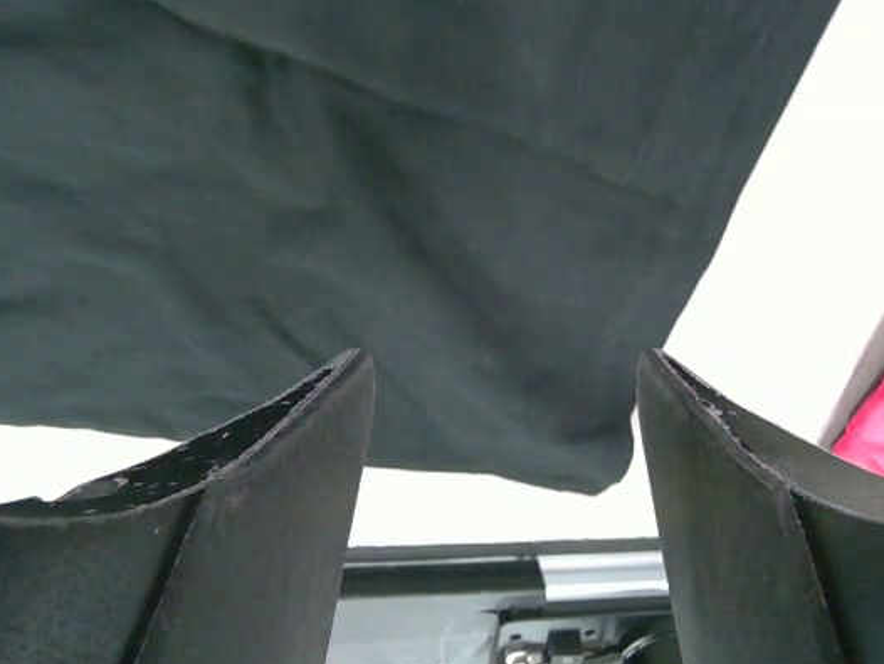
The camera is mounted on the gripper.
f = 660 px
Operator: How far left or right of the fingertips is the black cloth @ (437,120)? Round it.
Robot: Left: 2 cm.
Operator: How deep is the black cloth @ (437,120) relative to the fingertips, in the gripper's pointing direction? Round it.
Robot: Approx. 8 cm.
